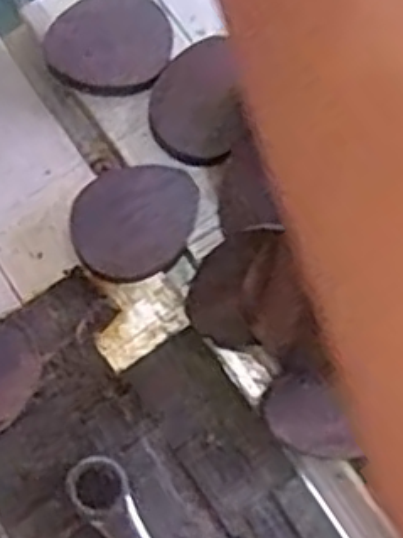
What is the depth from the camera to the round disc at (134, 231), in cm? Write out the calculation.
Edges: (68, 222), (196, 222)
Real span parallel to the image plane ≈ 4.2 cm
Apparent span = 196 - 68 = 128 px
Focal length ≈ 960 px
Depth = focal length · real span / apparent span = 960 · 4.2 / 128 = 31.5 cm
